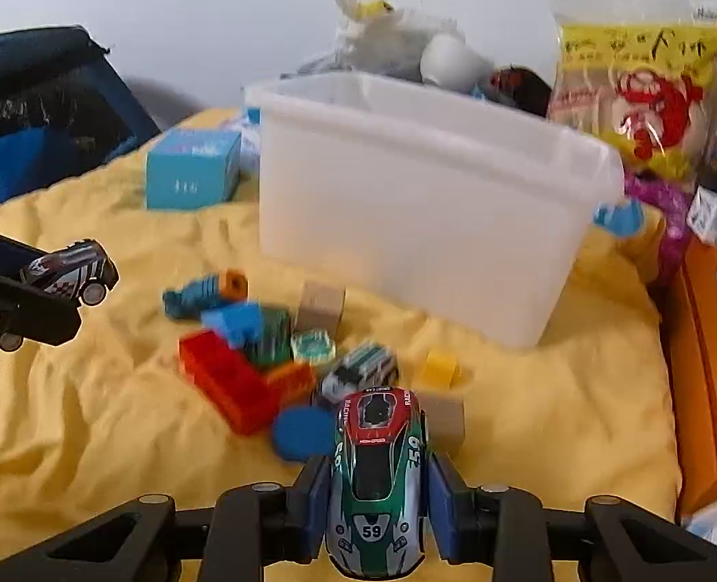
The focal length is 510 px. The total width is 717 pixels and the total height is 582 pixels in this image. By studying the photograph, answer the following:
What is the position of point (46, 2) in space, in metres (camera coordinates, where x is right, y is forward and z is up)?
(-0.812, 0.999, 0.779)

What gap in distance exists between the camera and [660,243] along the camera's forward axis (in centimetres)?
44.5

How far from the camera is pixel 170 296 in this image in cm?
32.4

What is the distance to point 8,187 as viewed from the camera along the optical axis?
0.624 meters

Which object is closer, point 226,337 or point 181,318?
point 226,337

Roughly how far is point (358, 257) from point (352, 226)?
0.081 feet

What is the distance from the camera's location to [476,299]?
0.356m

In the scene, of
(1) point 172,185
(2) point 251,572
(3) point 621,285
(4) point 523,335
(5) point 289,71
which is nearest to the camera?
(2) point 251,572

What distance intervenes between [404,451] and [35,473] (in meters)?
0.206

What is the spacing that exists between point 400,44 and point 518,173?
0.521 meters

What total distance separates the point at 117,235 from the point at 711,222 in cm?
52.0

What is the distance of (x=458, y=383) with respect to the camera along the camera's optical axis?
0.320 metres

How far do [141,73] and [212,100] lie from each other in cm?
22.6

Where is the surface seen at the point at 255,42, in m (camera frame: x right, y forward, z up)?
(-0.204, 0.920, 0.496)

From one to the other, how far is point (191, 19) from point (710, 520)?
3.766 ft

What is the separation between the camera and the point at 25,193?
0.642 m

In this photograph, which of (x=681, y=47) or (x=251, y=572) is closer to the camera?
(x=251, y=572)

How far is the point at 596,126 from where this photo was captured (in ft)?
1.836

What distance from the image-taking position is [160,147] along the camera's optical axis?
466 mm

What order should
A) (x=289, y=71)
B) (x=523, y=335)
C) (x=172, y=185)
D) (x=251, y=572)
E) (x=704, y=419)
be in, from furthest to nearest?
(x=289, y=71) → (x=172, y=185) → (x=523, y=335) → (x=704, y=419) → (x=251, y=572)

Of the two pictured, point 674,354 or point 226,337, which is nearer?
point 226,337

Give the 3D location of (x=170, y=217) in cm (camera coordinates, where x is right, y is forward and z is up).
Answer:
(-17.2, 44.6, 7.0)

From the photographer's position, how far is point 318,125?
34.2cm
